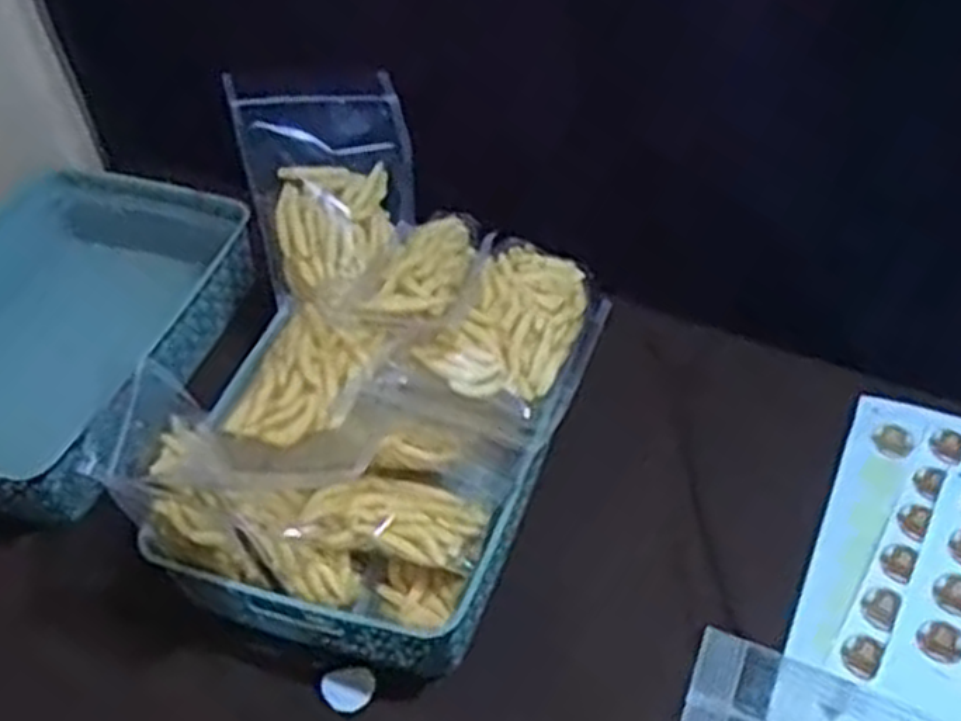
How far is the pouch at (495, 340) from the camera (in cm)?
79.1
